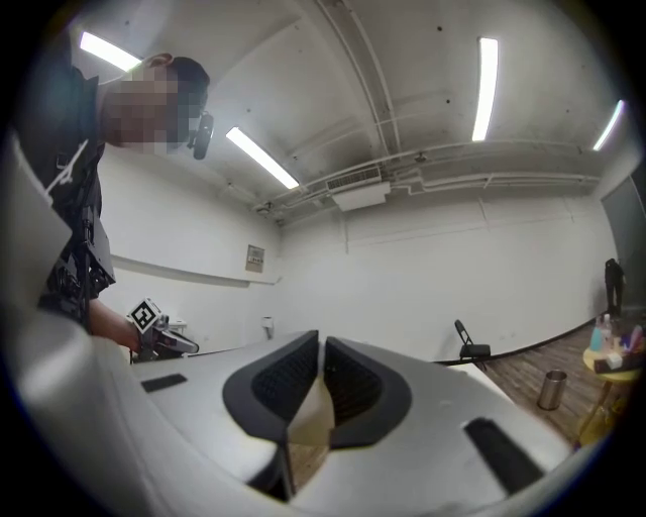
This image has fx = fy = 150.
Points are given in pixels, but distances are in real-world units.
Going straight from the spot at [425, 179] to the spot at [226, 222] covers 359 cm.
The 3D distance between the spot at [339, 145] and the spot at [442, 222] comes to 219 cm.
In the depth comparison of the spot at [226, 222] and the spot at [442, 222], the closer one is the spot at [442, 222].
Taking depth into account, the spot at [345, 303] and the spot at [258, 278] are 195 cm apart.
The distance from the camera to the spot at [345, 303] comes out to 274 cm.
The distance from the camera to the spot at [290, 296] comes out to 337 cm.
